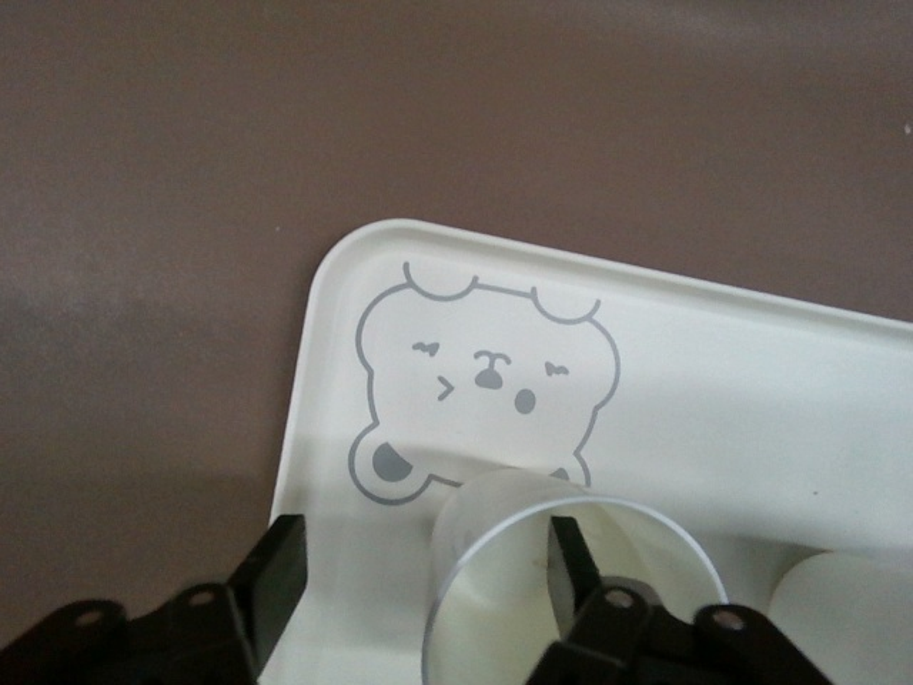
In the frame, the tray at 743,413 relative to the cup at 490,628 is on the right.
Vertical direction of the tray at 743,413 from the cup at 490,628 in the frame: up
